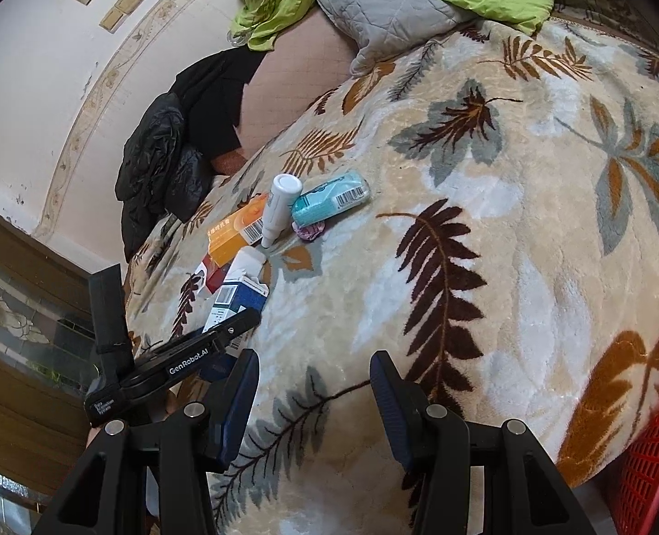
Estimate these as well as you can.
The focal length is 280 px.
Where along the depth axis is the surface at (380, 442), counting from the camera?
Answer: Roughly 14 cm from the viewpoint.
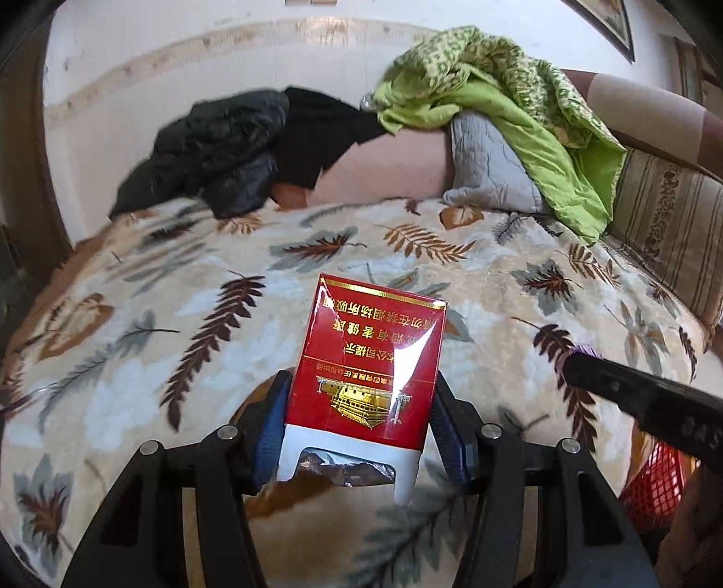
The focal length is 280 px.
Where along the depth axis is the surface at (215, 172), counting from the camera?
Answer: Roughly 52 cm from the viewpoint.
